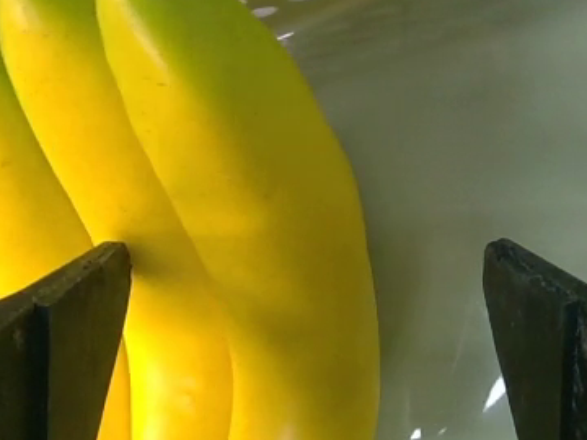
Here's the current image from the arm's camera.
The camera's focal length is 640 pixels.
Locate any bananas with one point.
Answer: <186, 194>
